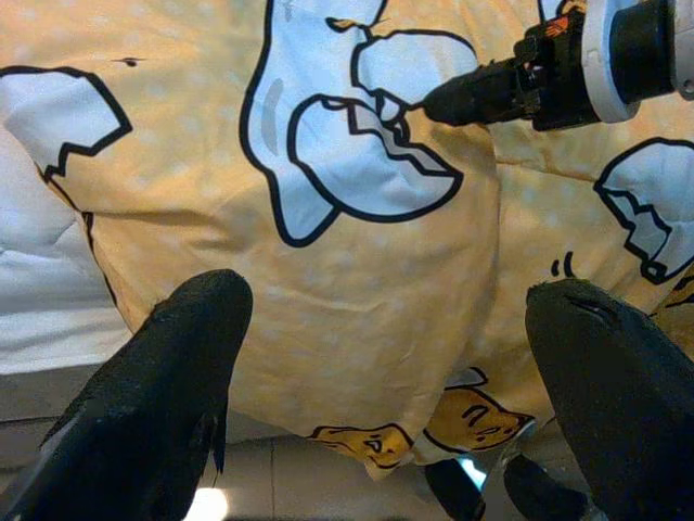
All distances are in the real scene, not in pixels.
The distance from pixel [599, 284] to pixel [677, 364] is 32.9cm.
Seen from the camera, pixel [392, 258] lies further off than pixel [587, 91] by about 7.8cm.
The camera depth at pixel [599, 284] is 35.7cm.
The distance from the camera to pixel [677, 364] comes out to 6.5cm.
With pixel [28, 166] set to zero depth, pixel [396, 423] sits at 9.5cm.
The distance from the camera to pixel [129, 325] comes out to 29.8cm.
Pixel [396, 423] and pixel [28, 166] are 36.3cm apart.
